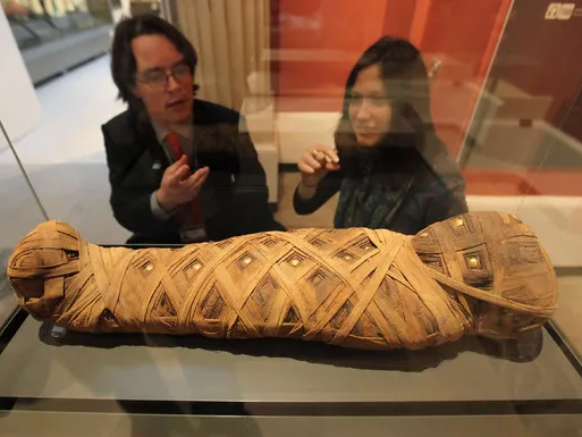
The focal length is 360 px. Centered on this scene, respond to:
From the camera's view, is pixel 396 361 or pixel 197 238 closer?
pixel 396 361

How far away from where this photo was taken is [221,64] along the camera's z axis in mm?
877

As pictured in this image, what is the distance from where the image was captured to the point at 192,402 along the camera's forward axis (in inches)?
22.2

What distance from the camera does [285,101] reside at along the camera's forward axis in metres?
1.05

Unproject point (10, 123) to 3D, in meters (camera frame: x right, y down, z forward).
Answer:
(-0.67, -0.23, 0.83)

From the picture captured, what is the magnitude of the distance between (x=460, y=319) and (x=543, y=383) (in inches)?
8.6

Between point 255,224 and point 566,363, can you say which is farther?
point 255,224

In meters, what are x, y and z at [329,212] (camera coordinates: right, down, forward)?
(0.12, -0.02, 1.16)

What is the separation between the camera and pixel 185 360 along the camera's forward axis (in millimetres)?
610

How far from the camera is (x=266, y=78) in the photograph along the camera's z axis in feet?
3.24

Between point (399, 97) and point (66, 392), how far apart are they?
86cm

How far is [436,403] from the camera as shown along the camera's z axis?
0.57 m

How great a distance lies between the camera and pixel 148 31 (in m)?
0.70

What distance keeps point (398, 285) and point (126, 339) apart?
47 cm

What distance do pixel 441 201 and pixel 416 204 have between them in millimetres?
53

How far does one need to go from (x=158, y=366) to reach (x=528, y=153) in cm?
120

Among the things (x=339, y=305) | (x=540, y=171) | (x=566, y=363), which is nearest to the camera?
(x=339, y=305)

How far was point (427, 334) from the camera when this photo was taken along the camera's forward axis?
544 millimetres

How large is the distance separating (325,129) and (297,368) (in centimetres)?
64

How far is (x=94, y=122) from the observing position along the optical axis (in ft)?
2.92

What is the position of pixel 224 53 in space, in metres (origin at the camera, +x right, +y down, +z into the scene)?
(-0.16, -0.40, 0.87)

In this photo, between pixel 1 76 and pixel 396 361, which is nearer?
pixel 396 361

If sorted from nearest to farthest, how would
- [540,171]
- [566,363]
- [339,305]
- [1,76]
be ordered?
[339,305], [566,363], [1,76], [540,171]
